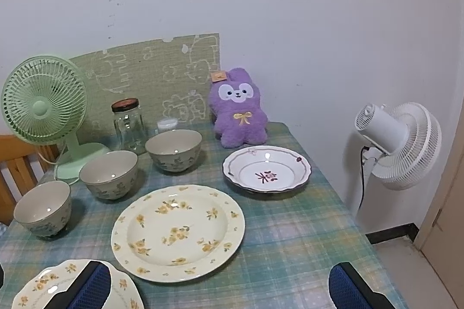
compared to the white fan, the round yellow-flowered plate at (176, 234) is more to the left in this shot.
versus the round yellow-flowered plate at (176, 234), the purple plush in camera depth: farther
Carrying the white fan to the purple plush means a horizontal move to the left in the frame.
